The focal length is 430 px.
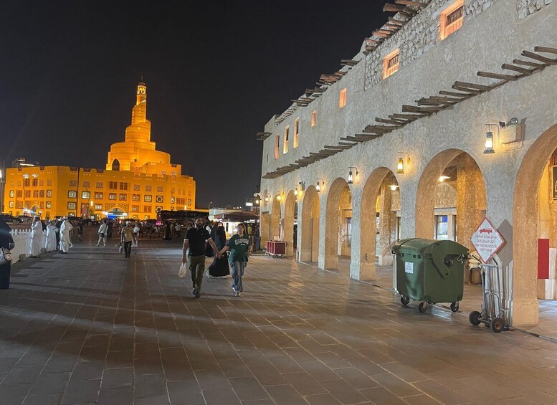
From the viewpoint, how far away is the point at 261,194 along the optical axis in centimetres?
2575

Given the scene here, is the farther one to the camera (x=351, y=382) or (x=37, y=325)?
(x=37, y=325)

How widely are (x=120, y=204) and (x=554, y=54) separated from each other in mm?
77425

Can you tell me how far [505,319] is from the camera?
7230mm

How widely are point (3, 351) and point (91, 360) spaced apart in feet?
3.93

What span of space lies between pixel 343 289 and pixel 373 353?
5600 millimetres

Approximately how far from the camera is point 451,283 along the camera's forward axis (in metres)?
8.30

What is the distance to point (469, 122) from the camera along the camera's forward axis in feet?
27.8

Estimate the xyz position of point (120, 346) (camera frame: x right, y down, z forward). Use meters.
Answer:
(-2.10, 1.91, 5.66)

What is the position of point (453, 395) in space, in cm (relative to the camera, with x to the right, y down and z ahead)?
(175, 193, 428)

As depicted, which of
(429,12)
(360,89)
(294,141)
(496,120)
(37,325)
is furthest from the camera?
(294,141)

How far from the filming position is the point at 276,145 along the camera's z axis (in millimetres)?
23641

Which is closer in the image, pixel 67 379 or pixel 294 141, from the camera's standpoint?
pixel 67 379

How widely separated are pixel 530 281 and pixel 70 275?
1159 centimetres

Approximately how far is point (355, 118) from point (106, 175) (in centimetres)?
7070

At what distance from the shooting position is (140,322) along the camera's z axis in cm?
696

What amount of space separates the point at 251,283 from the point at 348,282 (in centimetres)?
282

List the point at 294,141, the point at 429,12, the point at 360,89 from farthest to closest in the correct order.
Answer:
the point at 294,141 → the point at 360,89 → the point at 429,12

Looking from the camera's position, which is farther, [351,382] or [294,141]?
[294,141]

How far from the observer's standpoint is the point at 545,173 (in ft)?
33.9

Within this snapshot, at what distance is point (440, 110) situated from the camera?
938 centimetres

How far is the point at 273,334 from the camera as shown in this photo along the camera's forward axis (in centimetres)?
643

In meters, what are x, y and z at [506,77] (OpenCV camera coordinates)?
(3.95, -2.17, 7.39)
